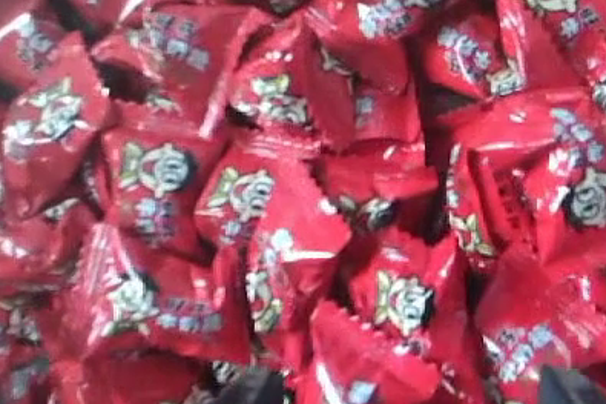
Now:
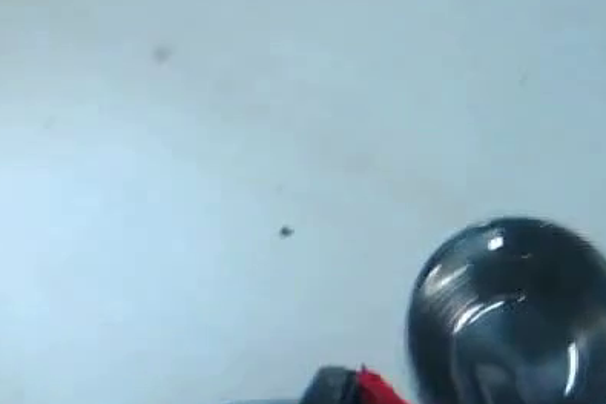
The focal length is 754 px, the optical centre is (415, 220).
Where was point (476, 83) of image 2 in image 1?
out of view
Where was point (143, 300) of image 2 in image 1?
out of view
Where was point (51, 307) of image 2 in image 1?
out of view
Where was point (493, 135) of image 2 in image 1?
out of view
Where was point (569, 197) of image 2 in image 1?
out of view
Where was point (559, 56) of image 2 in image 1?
out of view
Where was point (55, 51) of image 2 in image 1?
out of view
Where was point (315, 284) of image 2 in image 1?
out of view
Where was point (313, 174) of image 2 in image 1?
out of view
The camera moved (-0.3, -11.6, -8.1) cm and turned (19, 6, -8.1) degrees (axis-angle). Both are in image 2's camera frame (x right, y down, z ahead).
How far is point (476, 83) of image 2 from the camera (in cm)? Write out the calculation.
Match in image 1: out of view, so can't triangulate
Depth ≈ 32.9 cm
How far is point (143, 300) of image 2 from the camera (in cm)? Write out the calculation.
Match in image 1: out of view, so can't triangulate
Depth ≈ 31.4 cm
